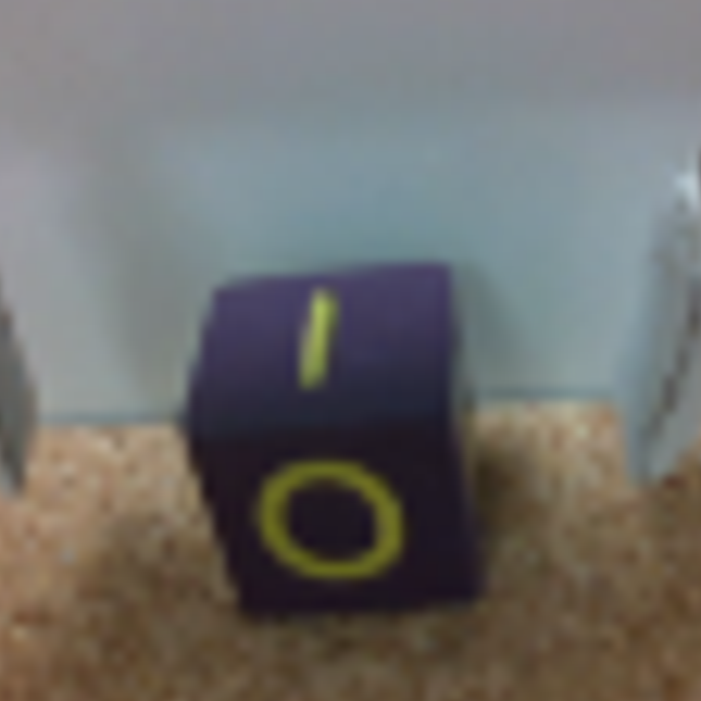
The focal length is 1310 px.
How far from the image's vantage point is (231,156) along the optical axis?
0.637 feet

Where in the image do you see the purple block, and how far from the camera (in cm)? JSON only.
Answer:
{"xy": [331, 431], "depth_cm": 16.3}

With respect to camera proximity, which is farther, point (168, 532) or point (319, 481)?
point (168, 532)

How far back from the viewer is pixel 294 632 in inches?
7.13

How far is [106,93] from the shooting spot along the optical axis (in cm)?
19.1

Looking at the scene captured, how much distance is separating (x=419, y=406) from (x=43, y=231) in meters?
0.075

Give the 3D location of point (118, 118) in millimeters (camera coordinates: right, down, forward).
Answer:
(-34, -34, 193)

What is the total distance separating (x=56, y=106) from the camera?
7.62 inches

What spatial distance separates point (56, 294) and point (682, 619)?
108 mm

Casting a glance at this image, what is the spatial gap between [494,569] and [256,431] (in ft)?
0.143

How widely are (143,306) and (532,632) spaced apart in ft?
0.265

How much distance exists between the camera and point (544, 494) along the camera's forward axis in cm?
19.6

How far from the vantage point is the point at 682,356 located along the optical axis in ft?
0.554

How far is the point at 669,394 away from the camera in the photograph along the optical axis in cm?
17.4

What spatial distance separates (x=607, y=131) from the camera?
0.185 meters

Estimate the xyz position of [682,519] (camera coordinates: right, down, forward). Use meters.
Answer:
(0.047, 0.024, 0.187)
